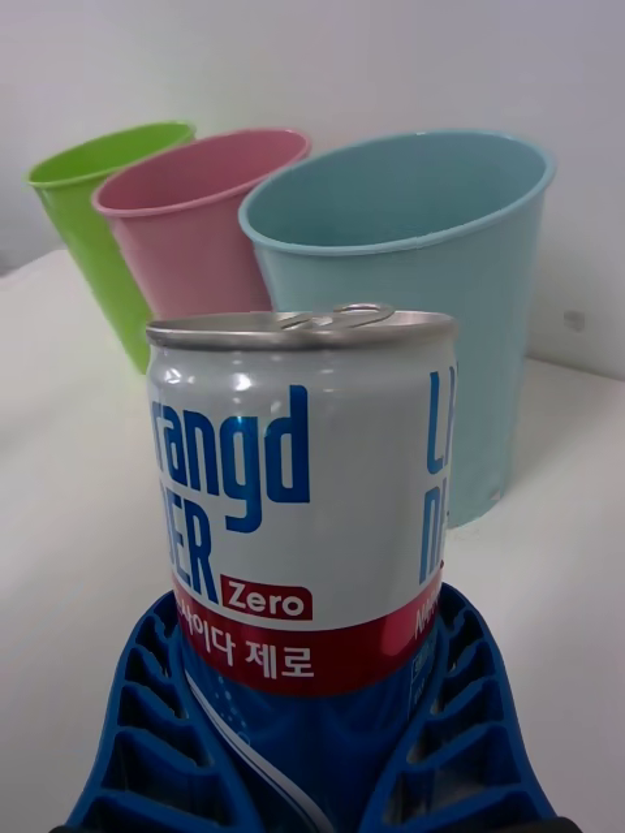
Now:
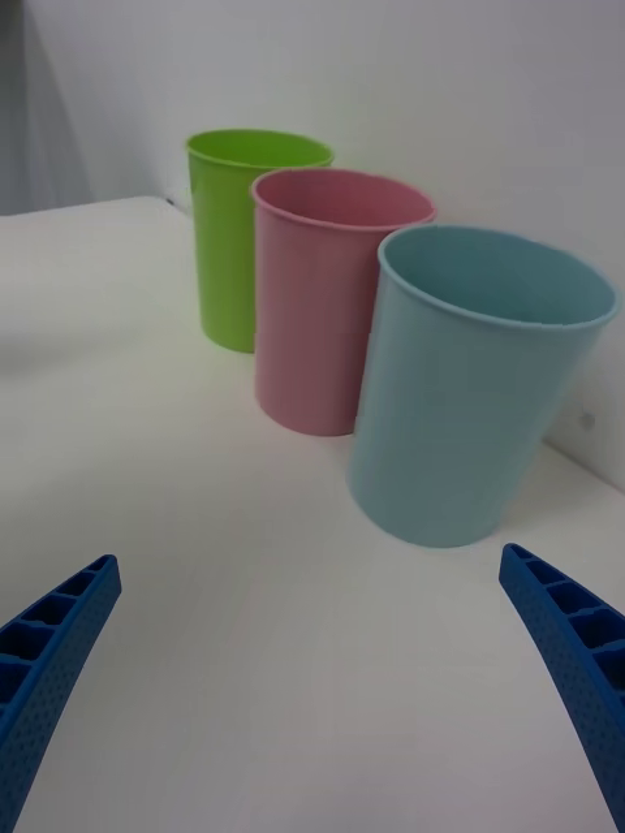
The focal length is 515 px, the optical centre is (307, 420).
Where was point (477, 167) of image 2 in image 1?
[346, 80]
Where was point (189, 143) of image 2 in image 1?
[30, 177]
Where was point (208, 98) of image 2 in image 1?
[62, 123]
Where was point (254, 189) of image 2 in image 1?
[95, 200]
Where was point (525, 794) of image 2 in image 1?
out of view
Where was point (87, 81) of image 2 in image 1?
out of view
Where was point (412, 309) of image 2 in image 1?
[289, 270]
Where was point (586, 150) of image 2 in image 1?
[457, 5]
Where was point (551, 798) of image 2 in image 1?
out of view
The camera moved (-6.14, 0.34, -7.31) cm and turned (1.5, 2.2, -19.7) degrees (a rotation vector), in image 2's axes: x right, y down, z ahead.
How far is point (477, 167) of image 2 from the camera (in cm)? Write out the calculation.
Same point in image 1: (346, 80)
Lens distortion: too large to triangulate
Estimated depth ≈ 52.1 cm
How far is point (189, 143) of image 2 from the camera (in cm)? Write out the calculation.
Same point in image 1: (30, 177)
Lens distortion: small
Without the rotation = (30, 177) rotated by (-1.5, -2.2, 19.7) degrees = (106, 107)
Shift in x = 106 − 189 = -83 px
Pixels from centre = 106 − 307 = -201 px
Depth = (focal length × move right − pixels from centre × move ahead) ÷ shift = (515 × (-6.14) − (-201) × (-7.31)) ÷ (-83) = (-3162.1 − 1469.31) ÷ (-83) = -4631.41 ÷ (-83) = 55.8 cm
